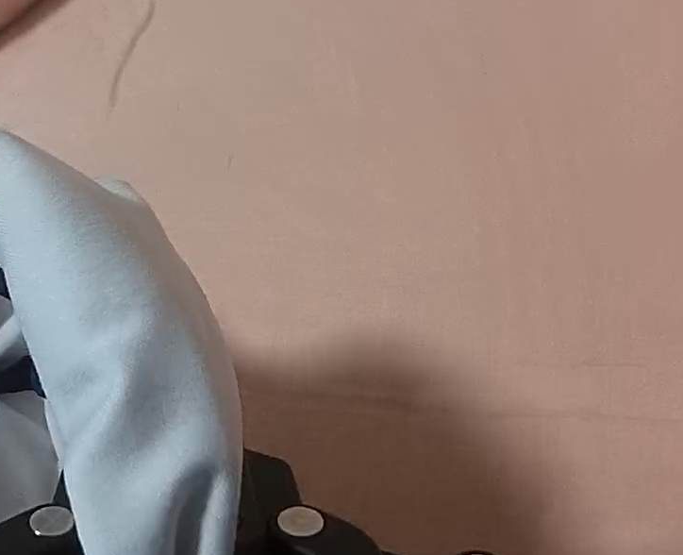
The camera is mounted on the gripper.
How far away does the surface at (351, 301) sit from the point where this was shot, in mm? It's roughly 255 mm from the lens.
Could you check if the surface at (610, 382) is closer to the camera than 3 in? no
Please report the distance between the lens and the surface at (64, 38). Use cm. About 57.5 cm.
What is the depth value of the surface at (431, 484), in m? 0.203 m.
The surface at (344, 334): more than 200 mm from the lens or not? yes
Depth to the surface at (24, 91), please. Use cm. About 56.4 cm.
